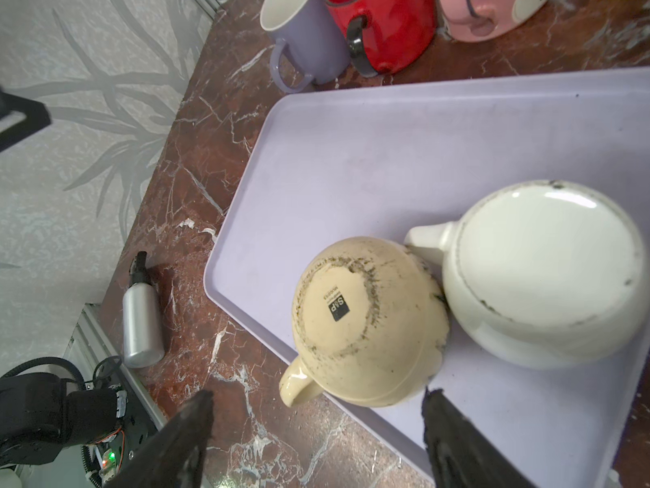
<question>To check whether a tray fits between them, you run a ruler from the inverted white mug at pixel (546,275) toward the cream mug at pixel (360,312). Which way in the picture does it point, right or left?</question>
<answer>Left</answer>
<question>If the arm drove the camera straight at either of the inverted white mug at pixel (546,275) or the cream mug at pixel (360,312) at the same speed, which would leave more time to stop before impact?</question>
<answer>The cream mug</answer>
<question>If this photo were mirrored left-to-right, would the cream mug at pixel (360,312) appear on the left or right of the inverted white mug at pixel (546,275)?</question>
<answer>Right</answer>
